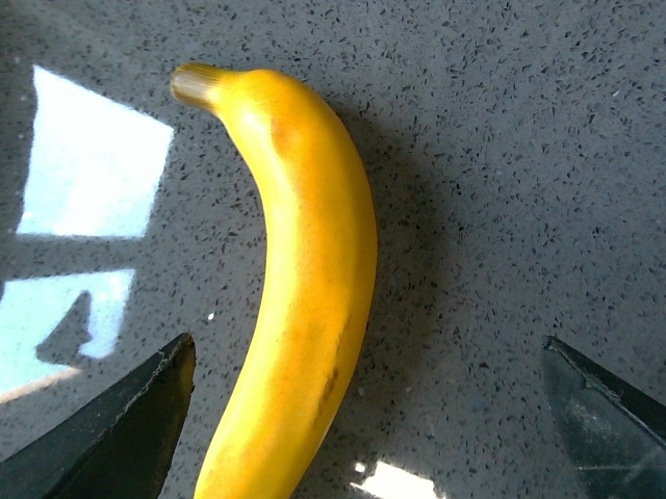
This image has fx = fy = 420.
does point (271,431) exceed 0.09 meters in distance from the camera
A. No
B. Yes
B
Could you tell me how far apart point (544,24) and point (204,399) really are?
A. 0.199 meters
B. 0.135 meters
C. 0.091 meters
A
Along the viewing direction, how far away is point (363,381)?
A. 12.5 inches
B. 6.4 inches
B
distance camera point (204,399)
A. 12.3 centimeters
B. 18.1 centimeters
B
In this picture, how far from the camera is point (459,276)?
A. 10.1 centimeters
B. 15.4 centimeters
B
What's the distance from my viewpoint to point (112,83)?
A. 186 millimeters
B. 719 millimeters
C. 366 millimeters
A
